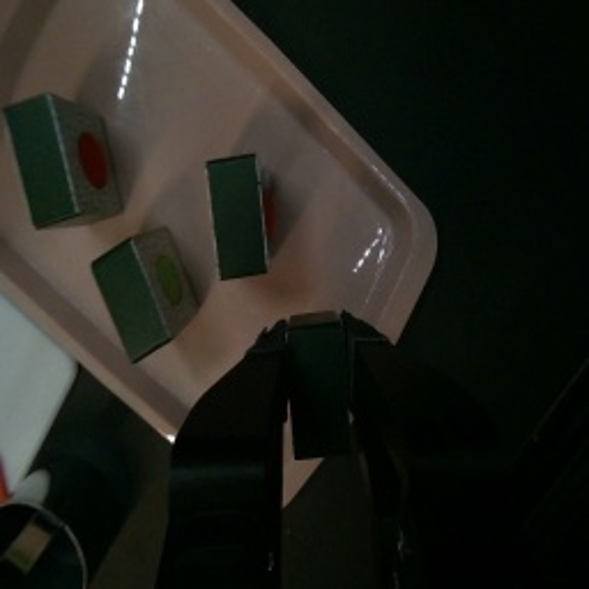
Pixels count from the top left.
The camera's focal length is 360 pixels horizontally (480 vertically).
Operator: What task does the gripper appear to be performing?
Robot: The gripper appears to be picking up or placing a small box at the tray.
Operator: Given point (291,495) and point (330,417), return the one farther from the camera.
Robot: point (291,495)
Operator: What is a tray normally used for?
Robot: Holding or carrying items
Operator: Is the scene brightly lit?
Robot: No, it is dim
